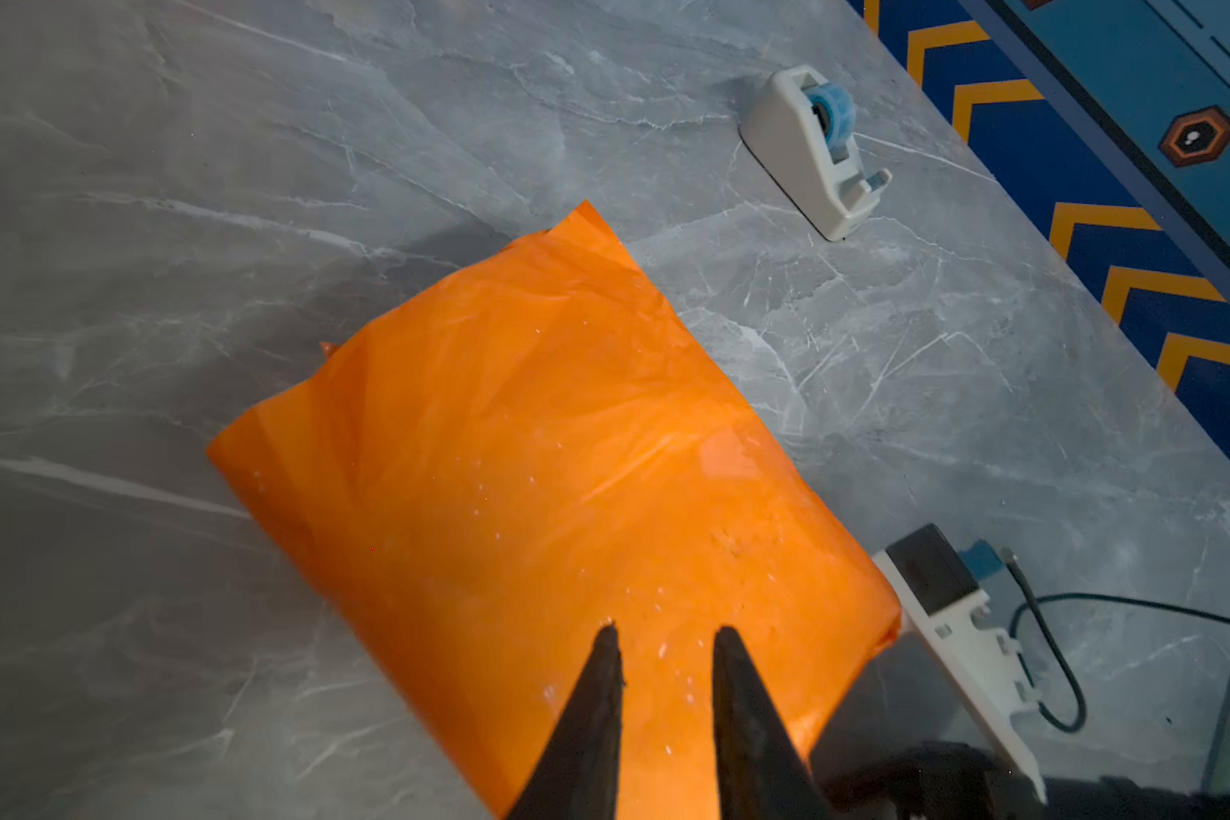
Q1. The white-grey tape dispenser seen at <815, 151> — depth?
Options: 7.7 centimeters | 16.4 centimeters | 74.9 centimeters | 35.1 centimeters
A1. 35.1 centimeters

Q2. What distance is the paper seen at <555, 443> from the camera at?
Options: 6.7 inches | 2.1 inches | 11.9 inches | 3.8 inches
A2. 6.7 inches

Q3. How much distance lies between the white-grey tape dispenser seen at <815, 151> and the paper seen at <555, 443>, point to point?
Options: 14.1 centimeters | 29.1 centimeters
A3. 29.1 centimeters

